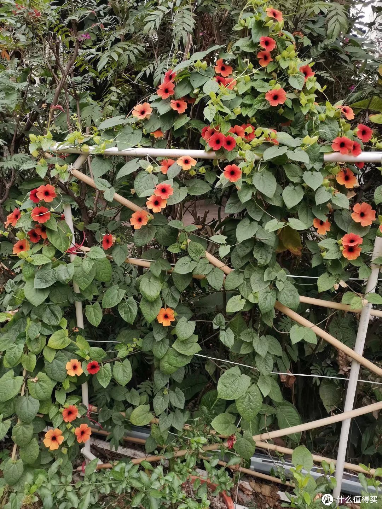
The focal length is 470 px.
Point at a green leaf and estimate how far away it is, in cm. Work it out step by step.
Position in the image: (232, 384)
Edge pixels: (220, 397), (242, 374)
Apparent size = sqrt((242 - 220)^2 + (397 - 374)^2) = 32 px
Physical size: about 7.2 cm
Depth = focal length * physical size / apparent size = 470 * 7.2 / 32 = 105.8 cm
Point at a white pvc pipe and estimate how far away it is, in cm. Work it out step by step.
Position in the image: (76, 289)
Edge pixels: (74, 163), (92, 458)
Apparent size = sqrt((92 - 74)^2 + (458 - 163)^2) = 296 px
Physical size: about 71.5 cm
Depth = focal length * physical size / apparent size = 470 * 71.5 / 296 = 113.5 cm
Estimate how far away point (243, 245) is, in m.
1.048
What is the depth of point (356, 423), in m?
1.272
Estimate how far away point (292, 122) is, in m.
1.051
